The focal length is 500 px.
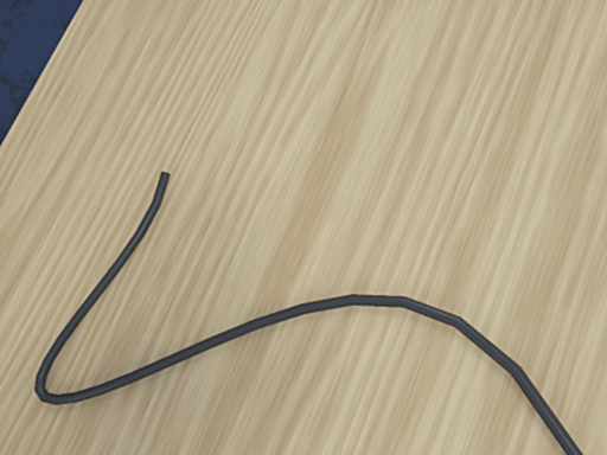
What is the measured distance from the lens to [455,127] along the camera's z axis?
273 millimetres

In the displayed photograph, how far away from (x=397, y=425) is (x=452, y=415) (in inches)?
1.01

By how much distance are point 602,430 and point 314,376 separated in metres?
0.129

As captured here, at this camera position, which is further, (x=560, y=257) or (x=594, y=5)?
(x=594, y=5)

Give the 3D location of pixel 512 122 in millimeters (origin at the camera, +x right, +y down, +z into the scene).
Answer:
(110, -55, 265)

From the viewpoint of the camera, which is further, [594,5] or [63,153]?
[63,153]

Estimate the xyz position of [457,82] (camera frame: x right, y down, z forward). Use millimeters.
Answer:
(85, -81, 280)

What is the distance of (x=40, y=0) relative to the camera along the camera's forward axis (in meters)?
0.634

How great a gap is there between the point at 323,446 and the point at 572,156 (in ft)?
0.618

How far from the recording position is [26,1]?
24.34 inches

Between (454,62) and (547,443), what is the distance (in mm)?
199

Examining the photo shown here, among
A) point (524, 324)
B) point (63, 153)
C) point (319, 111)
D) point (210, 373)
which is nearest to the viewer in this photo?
point (524, 324)

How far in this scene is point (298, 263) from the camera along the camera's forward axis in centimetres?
27.3

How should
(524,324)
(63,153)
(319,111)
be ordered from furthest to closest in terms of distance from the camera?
(63,153), (319,111), (524,324)

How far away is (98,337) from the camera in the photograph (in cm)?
29.2

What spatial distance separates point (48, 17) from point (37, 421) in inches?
21.88

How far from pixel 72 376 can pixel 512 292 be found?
24.3cm

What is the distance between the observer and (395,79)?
11.44 inches

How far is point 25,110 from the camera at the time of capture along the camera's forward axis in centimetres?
36.0

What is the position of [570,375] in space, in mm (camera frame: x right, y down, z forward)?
(119, 66, 225)

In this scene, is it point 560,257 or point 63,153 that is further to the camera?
point 63,153

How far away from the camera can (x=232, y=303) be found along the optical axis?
0.907 feet

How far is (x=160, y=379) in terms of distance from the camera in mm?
274
